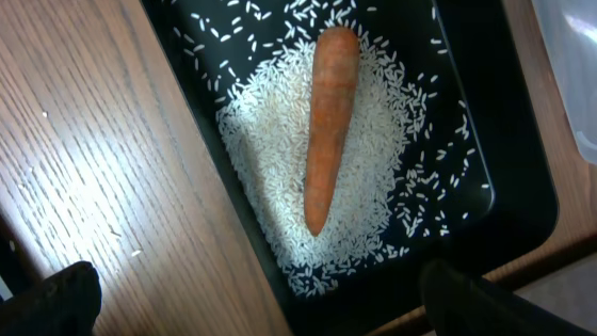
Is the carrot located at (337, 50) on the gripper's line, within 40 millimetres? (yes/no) no
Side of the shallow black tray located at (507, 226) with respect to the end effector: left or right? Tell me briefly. From what I can see, right.
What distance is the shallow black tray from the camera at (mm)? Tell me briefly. Looks like 242 millimetres.
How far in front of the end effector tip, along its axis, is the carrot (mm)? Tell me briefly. Still 136 millimetres.
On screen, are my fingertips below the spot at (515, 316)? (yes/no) No.
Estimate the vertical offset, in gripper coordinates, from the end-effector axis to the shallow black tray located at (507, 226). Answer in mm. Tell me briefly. Shift 79 millimetres down.
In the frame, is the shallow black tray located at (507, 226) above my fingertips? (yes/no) Yes.
